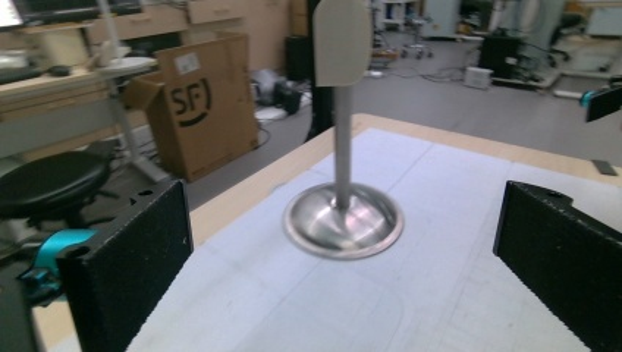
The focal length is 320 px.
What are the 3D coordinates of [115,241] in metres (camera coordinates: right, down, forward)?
(-0.038, 0.013, 0.061)

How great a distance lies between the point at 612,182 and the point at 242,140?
1.71 metres

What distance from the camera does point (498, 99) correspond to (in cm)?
258.7

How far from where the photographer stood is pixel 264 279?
32.5cm

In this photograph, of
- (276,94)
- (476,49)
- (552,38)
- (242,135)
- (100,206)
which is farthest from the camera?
(476,49)

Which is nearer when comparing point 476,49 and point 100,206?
point 100,206

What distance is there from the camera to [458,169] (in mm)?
490

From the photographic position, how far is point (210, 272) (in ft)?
1.10

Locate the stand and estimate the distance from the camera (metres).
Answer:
(342, 211), 0.400 metres

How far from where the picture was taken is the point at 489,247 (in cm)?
34.7

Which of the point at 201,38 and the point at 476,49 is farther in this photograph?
the point at 476,49

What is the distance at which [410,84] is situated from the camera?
3.06 metres

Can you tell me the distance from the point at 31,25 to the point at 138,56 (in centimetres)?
41.4

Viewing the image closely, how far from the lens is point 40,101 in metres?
1.52

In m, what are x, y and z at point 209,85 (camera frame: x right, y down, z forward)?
(-0.522, -0.462, 1.625)

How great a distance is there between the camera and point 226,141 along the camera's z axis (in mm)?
1828

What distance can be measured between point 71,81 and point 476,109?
249.4 centimetres

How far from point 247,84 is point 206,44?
1.102ft
